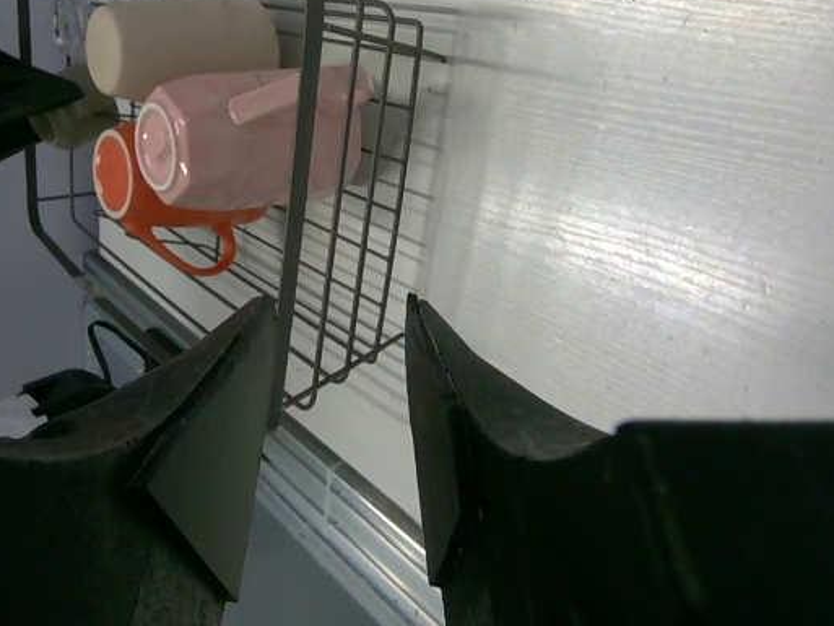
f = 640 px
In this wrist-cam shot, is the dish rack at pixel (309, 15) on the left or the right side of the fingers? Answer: I'm going with left.
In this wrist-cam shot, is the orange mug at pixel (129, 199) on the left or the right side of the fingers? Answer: I'm going with left.
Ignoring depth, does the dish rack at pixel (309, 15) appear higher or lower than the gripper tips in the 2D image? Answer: The dish rack at pixel (309, 15) is higher in the 2D image.
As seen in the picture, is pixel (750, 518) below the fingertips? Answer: Yes.
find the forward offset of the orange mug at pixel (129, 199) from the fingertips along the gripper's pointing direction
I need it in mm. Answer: 187mm ahead.
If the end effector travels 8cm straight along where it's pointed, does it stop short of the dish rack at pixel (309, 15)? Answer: Yes
